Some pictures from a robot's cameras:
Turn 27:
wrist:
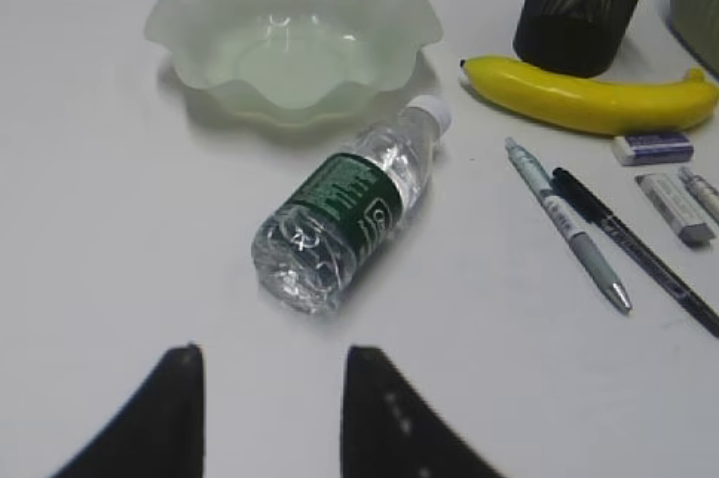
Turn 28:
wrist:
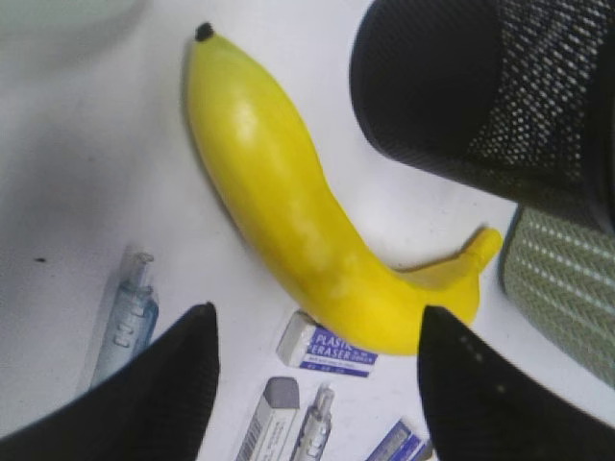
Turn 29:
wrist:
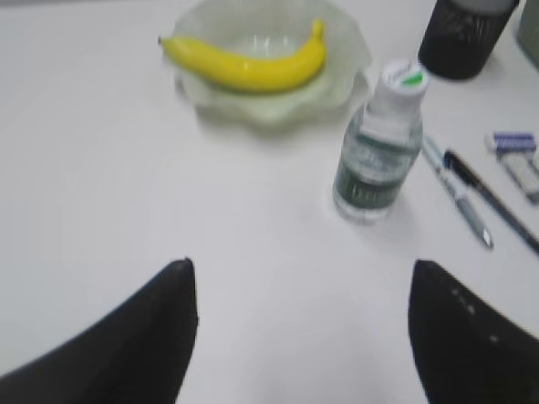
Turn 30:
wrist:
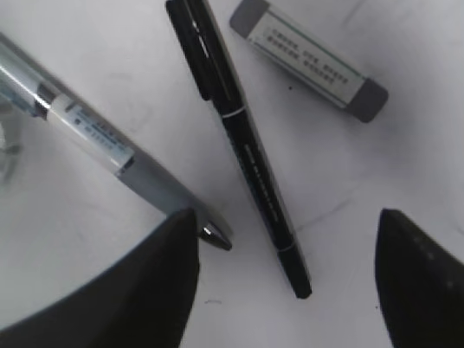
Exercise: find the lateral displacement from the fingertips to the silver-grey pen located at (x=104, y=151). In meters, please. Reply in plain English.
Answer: That's 0.069m to the left.
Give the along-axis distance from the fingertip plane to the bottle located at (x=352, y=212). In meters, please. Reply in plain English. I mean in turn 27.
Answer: Roughly 0.282m ahead of the tips.
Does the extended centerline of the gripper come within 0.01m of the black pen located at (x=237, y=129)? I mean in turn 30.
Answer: Nope
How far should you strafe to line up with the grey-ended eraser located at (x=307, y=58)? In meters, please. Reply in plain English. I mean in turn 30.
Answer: My estimate is 0.009m to the right.
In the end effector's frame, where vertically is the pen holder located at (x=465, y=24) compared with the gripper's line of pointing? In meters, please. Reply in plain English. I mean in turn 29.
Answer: Target offset 0.047m up.
